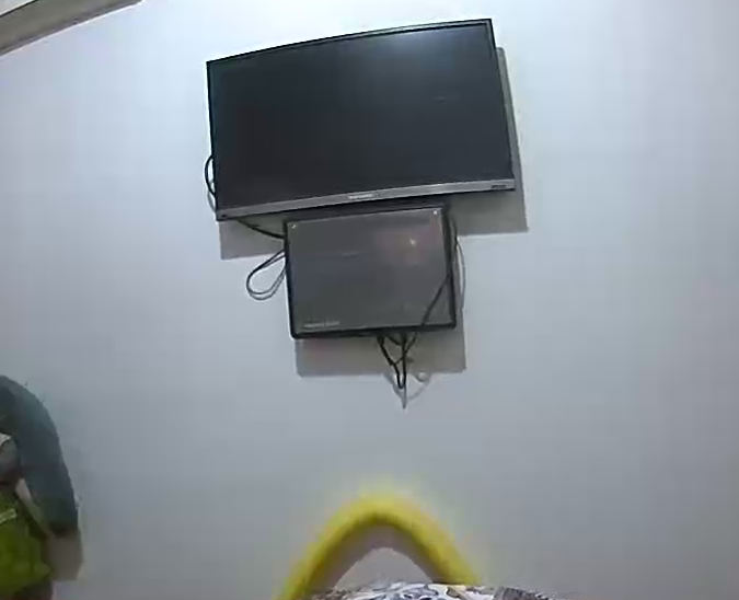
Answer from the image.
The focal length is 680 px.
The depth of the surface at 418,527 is 1.6 meters.
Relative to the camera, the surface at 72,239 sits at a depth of 1.8 meters.
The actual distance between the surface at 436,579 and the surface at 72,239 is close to 1.3 meters.
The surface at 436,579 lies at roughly 1.6 meters from the camera.
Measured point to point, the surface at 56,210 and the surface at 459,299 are 1.2 meters apart.
